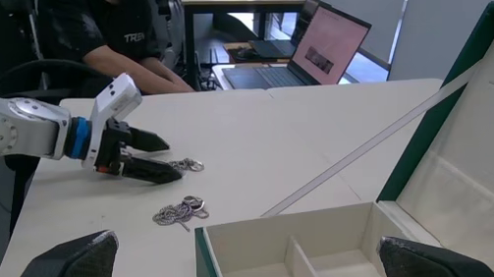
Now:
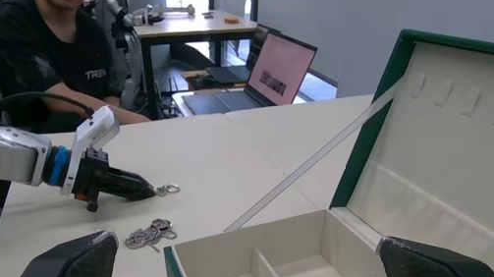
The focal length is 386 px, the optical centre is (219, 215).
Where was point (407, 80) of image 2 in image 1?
[487, 62]
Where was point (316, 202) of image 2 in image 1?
[362, 195]
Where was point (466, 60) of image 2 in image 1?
out of view
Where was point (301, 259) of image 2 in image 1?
[339, 253]
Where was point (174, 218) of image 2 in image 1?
[207, 196]
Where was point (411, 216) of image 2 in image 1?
[473, 219]
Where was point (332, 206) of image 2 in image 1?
[380, 199]
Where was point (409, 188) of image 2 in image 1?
[473, 187]
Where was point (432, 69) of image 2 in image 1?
out of view
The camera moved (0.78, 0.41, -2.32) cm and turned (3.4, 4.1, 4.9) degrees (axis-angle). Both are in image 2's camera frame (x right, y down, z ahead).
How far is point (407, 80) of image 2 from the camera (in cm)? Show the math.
Same point in image 1: (487, 62)
Lens distortion: too large to triangulate
Depth by eye ≈ 33.2 cm
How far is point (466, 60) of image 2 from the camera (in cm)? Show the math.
Same point in image 1: out of view, so can't triangulate
Depth by eye ≈ 28.4 cm
